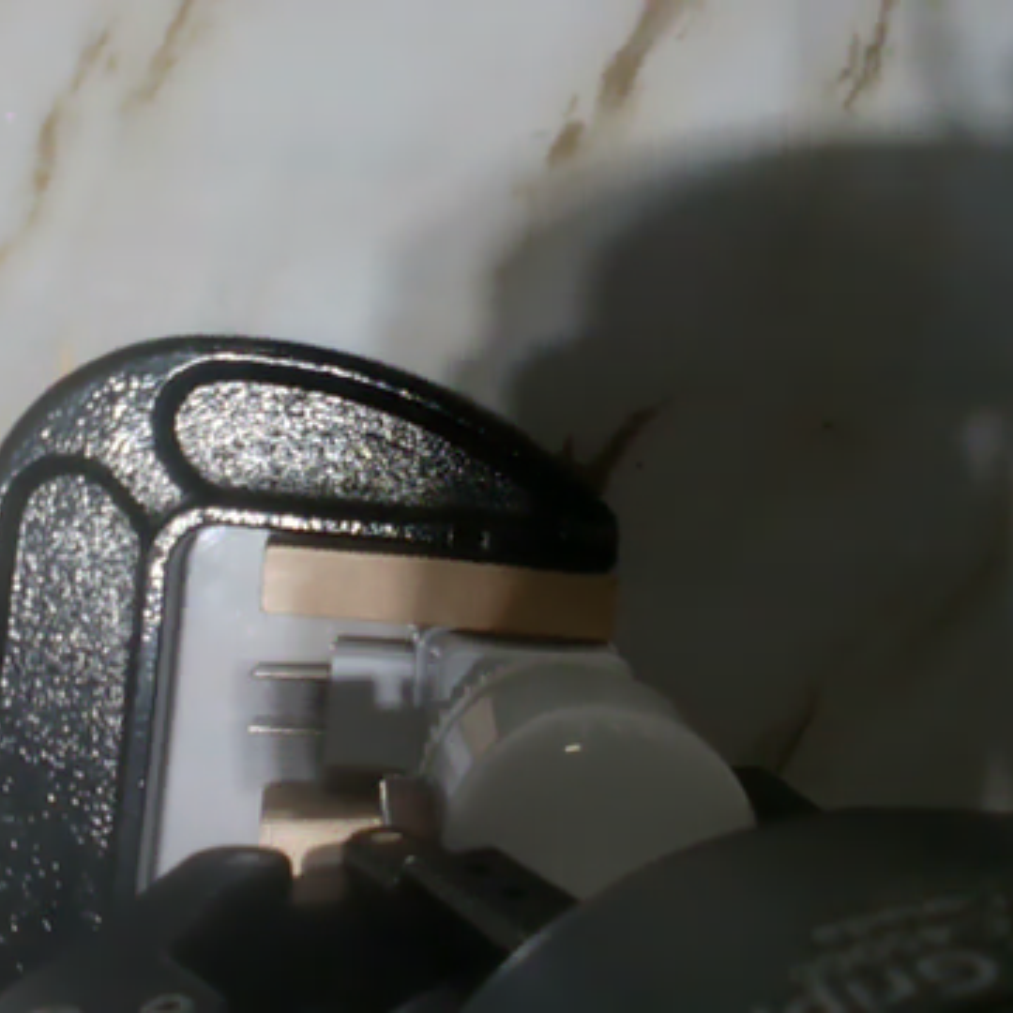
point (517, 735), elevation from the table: 104 mm
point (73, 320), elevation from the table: 0 mm
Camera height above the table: 292 mm
